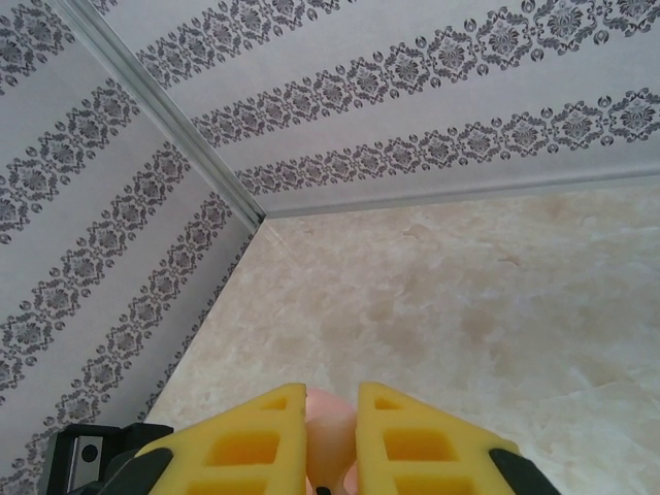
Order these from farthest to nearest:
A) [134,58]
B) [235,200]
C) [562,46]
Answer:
1. [235,200]
2. [134,58]
3. [562,46]

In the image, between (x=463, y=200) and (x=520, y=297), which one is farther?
(x=463, y=200)

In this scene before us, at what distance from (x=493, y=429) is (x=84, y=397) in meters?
0.609

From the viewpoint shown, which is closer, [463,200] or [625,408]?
[625,408]

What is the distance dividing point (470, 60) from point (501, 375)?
0.366 meters

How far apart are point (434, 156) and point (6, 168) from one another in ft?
2.030

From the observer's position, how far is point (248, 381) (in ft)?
1.948

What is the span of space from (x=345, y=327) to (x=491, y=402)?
0.217 meters

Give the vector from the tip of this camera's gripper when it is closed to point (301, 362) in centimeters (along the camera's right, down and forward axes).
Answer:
(-4.1, 11.9, 47.4)

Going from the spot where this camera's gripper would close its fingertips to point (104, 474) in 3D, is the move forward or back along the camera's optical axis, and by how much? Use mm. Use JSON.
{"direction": "forward", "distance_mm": 55}

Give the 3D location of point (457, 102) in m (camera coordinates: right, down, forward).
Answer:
(0.168, -0.198, 0.535)

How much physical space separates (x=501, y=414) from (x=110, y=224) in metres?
0.643

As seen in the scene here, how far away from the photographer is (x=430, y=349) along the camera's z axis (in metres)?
0.482

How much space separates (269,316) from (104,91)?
467 mm

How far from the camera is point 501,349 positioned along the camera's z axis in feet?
1.442

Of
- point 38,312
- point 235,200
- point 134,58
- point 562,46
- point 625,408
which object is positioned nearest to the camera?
point 625,408

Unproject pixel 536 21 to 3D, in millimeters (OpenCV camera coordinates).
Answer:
(220, -245, 427)

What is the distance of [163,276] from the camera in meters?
0.756

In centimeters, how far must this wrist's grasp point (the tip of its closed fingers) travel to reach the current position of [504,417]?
36.9

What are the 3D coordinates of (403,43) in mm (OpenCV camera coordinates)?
(91, -258, 500)

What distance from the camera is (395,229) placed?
64.7 cm

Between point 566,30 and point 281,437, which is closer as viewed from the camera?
point 281,437

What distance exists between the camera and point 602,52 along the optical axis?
42.6 centimetres

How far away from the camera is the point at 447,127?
0.570 m

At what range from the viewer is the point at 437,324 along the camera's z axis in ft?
1.637

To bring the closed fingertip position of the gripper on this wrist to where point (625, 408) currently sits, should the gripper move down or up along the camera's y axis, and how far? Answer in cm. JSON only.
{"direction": "down", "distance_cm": 10.2}

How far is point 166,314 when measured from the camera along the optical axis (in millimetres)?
760
